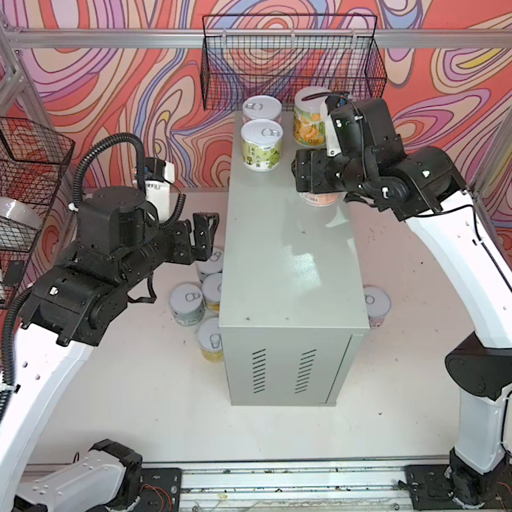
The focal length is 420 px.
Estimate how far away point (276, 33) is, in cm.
91.3
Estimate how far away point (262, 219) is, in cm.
70.9
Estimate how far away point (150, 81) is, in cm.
102.1
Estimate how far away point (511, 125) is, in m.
1.103
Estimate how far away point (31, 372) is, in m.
0.401
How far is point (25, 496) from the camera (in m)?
0.469
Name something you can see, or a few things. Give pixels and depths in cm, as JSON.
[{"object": "green labelled can", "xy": [262, 138], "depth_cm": 75.2}, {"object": "pink labelled can", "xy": [261, 106], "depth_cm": 80.7}, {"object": "grey can", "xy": [206, 266], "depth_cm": 58.6}, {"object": "teal can", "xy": [187, 299], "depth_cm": 93.4}, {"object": "white grey can", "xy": [377, 301], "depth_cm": 94.6}, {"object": "white tape roll", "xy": [20, 214], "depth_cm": 74.4}]
